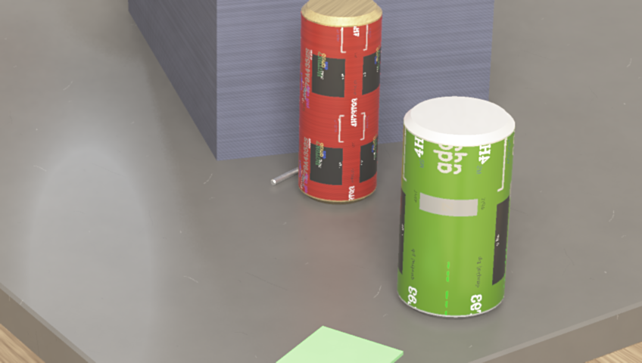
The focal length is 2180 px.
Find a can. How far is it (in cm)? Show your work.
Pixel: (455, 206)
Edge pixels: (451, 319), (460, 97)
Size in pixels = √((460 − 451)² + (319 − 97)²) = 222 px
Physical size ≈ 13.4 cm
Depth = focal length × physical size ÷ size in pixels = 2180 × 13.4 ÷ 222 = 131.6 cm
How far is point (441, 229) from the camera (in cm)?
128.8
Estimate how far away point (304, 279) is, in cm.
136.0
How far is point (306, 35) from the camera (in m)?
1.41
